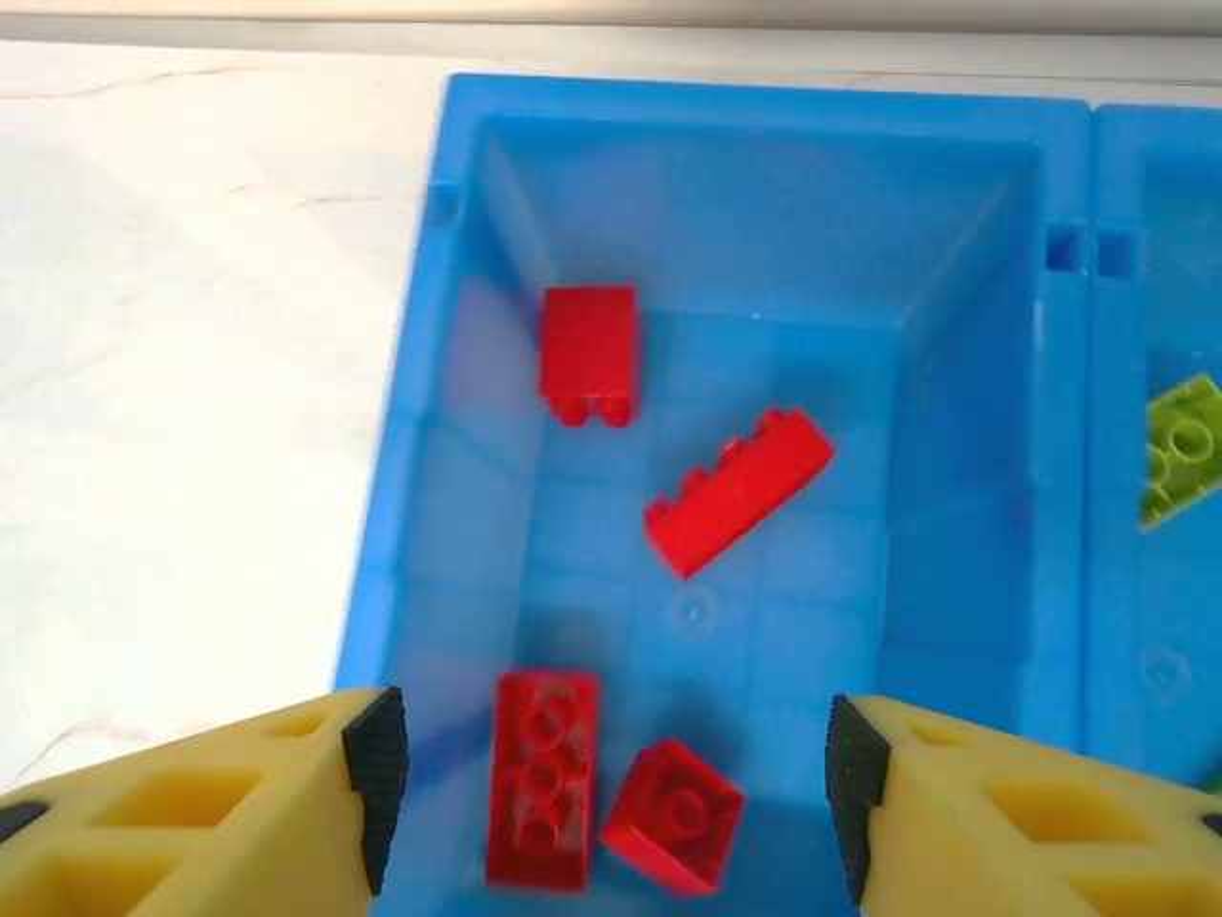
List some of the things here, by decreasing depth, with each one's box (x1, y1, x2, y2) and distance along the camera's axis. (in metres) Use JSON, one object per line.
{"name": "red toy brick", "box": [538, 287, 640, 428], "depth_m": 0.250}
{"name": "blue plastic bin", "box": [1085, 107, 1222, 785], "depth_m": 0.240}
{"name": "red toy brick", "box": [645, 409, 834, 579], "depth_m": 0.235}
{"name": "red toy brick", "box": [485, 671, 598, 892], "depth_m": 0.235}
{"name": "lime green toy brick", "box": [1142, 374, 1222, 527], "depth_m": 0.231}
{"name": "red toy brick", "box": [601, 739, 745, 896], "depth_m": 0.224}
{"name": "blue plastic bin", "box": [338, 76, 1102, 917], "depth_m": 0.222}

